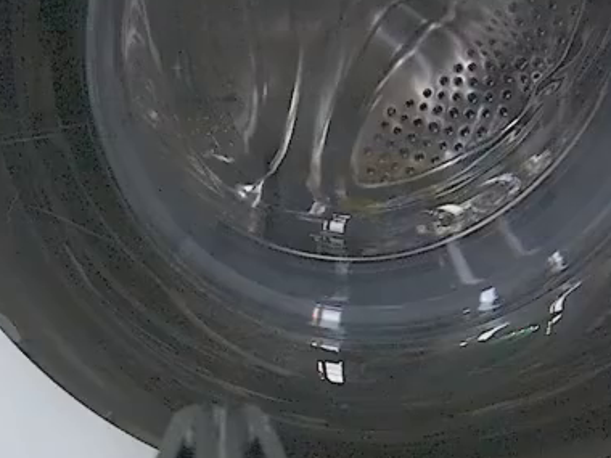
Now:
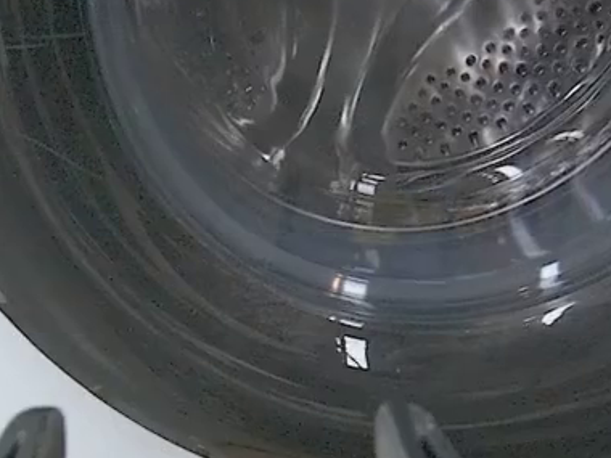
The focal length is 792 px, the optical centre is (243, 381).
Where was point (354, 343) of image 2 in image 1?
[332, 365]
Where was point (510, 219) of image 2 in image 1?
[457, 247]
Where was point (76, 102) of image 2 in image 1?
[84, 178]
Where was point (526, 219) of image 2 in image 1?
[469, 248]
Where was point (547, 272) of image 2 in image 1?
[485, 296]
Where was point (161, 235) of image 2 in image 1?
[163, 283]
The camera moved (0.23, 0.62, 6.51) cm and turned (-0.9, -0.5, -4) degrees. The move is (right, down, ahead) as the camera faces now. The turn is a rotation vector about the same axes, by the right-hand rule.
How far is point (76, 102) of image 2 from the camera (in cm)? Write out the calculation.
Same point in image 1: (84, 178)
Lens distortion: small
Without the rotation = (84, 178) rotated by (0.9, 0.5, 4) degrees = (106, 155)
Parallax in y = 155 − 102 = 53 px
Pixels from centre = 155 − 381 = -226 px
Depth = (focal length × move down − pixels from centre × move ahead) ÷ parallax = (792 × 0.62 − (-226) × 6.51) ÷ 53 = (491.04 − (-1471.26)) ÷ 53 = 1962.3 ÷ 53 = 37.0 cm
